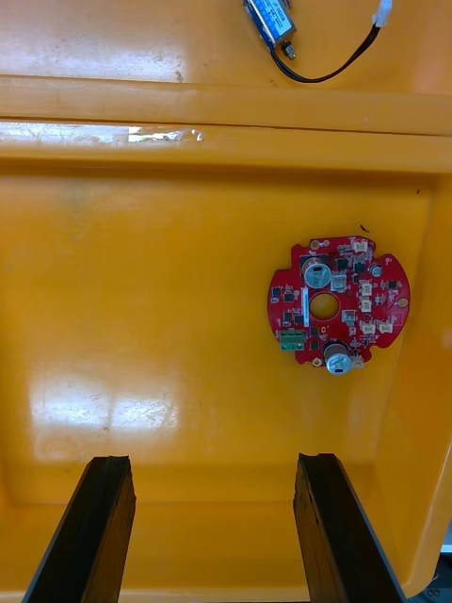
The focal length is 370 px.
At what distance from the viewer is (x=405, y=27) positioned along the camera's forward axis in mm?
199

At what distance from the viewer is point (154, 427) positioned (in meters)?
0.28

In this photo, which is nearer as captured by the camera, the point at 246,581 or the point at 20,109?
the point at 20,109

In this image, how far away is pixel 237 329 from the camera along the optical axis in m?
0.26

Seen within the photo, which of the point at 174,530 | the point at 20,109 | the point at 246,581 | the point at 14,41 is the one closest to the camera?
the point at 20,109

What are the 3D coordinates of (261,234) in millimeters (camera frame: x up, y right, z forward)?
(37, 28, 235)

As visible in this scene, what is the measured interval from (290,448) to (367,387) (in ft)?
0.26

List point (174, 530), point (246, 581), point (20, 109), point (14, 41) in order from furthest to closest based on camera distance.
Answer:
1. point (174, 530)
2. point (246, 581)
3. point (14, 41)
4. point (20, 109)

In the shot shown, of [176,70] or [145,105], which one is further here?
[176,70]

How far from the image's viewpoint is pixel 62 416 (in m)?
0.28

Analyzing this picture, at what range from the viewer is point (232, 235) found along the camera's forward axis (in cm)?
23.5

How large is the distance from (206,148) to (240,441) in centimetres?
22.4

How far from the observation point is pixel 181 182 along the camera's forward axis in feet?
0.73

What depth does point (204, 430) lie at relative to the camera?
286 mm

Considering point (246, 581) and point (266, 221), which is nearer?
point (266, 221)

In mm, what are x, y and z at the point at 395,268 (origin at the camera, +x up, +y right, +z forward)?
(15, 112, 231)

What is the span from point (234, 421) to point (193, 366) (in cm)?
5.8

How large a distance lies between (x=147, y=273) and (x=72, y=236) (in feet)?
0.17

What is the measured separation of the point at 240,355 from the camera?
0.866 feet

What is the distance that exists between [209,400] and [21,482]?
0.564 feet

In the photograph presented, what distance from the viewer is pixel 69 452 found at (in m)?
0.29

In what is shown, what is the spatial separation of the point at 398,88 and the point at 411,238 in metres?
0.09

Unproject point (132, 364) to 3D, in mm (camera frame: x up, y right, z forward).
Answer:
(-51, -60, 264)
